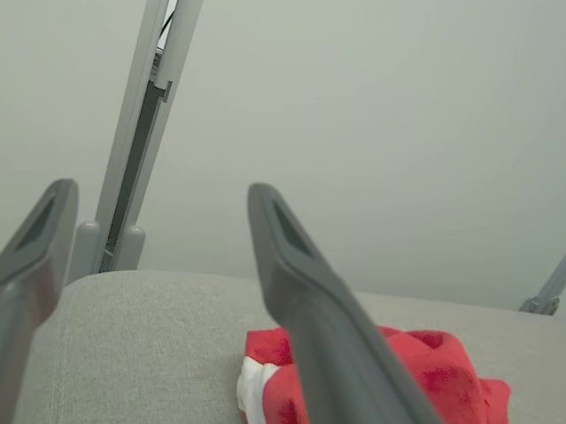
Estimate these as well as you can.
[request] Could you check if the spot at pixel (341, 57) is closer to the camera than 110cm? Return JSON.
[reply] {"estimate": true}
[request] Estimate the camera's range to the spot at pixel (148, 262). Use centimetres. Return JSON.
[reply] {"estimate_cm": 76.7}
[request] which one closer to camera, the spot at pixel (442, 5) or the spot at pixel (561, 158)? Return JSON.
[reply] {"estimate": "spot at pixel (442, 5)"}
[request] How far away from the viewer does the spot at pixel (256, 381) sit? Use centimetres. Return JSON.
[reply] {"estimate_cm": 30.3}
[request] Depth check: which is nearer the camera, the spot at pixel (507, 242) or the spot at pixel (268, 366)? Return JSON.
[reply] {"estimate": "spot at pixel (268, 366)"}
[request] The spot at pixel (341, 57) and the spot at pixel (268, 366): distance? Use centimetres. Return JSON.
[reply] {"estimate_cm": 55.6}
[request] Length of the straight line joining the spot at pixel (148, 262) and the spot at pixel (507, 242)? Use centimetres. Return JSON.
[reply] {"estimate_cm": 83.8}
